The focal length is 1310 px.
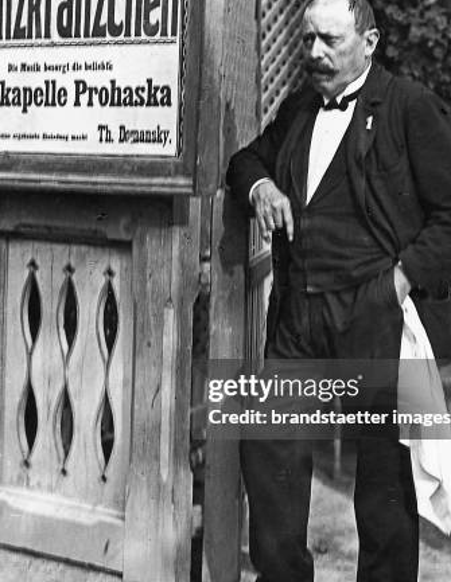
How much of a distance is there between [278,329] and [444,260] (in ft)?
2.07

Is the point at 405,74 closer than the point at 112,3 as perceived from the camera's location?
No

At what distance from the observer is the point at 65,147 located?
479 centimetres

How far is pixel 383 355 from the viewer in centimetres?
425

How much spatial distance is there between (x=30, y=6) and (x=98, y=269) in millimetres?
1018

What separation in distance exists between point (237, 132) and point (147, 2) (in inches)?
22.1

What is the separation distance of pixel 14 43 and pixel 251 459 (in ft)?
5.88

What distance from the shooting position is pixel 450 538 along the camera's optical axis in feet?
18.5

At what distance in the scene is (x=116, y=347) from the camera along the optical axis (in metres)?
4.93

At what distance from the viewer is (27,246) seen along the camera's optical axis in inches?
202

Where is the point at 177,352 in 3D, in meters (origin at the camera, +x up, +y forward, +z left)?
(-0.22, 4.75, 0.18)

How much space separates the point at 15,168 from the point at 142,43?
0.70 metres

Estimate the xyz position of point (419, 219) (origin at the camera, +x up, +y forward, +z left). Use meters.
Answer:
(0.23, 4.22, -0.63)

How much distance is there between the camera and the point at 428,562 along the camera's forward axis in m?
5.30

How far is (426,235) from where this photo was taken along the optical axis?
13.5 feet

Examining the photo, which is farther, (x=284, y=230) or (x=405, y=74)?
(x=405, y=74)

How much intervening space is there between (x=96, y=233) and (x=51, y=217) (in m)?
0.22

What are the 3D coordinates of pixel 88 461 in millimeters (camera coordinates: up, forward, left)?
(-654, 5014, 526)

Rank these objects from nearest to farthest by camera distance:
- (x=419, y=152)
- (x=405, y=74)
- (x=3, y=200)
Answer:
(x=419, y=152) → (x=3, y=200) → (x=405, y=74)

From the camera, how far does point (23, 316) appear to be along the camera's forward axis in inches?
203

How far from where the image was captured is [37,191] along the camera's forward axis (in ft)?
16.3

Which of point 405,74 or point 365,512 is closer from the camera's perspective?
point 365,512

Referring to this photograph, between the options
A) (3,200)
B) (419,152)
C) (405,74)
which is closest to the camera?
(419,152)
